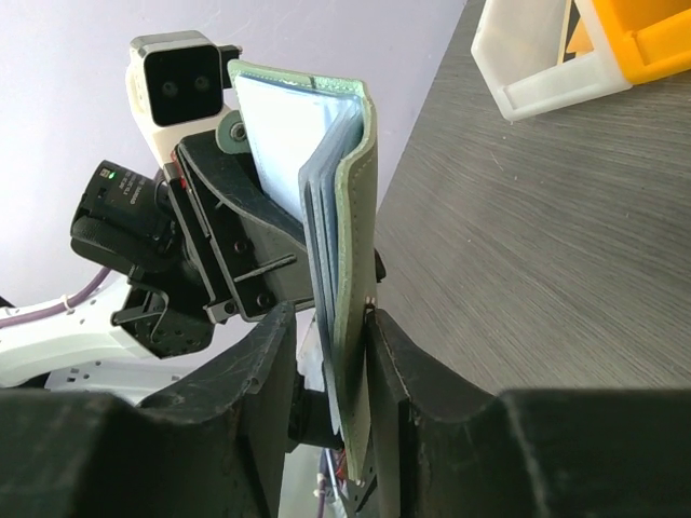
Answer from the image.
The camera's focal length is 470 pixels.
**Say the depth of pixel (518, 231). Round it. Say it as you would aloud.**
Thirty-eight centimetres

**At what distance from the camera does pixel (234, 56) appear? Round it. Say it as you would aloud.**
Twenty-six centimetres

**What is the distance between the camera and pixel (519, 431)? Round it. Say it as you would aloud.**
Three centimetres

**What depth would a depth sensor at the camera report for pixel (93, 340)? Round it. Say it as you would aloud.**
Thirty-eight centimetres

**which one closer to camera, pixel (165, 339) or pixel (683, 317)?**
Pixel (683, 317)

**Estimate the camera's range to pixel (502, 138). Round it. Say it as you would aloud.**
Forty-four centimetres

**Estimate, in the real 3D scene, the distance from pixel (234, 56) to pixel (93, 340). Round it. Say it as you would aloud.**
Twenty-six centimetres

